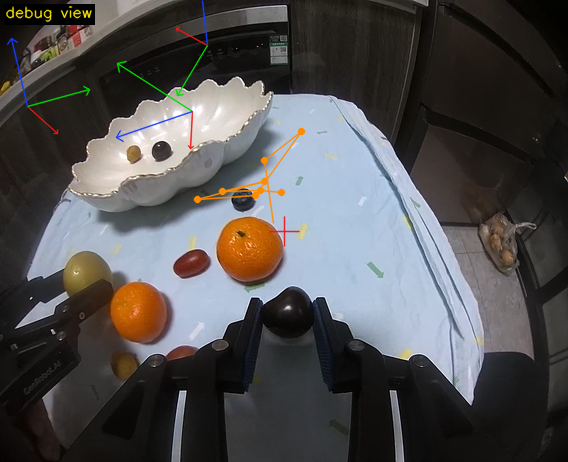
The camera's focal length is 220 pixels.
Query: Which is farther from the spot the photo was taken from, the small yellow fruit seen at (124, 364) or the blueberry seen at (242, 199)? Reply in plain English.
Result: The blueberry, it's more distant.
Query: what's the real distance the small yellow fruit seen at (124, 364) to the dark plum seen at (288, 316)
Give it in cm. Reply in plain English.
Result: Close to 12.3 centimetres.
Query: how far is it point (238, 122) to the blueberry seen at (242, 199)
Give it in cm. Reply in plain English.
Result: Looks like 15.8 centimetres.
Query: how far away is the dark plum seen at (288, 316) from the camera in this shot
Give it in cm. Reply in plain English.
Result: That's 10.5 centimetres.
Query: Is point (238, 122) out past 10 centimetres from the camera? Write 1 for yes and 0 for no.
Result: 1
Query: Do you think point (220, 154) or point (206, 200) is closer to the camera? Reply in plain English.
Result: Should be point (220, 154).
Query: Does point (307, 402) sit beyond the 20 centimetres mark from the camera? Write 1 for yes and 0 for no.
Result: 0
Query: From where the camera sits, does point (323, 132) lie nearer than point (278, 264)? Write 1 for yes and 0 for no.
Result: 0
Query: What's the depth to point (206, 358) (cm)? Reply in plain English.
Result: 6.4 centimetres from the camera.
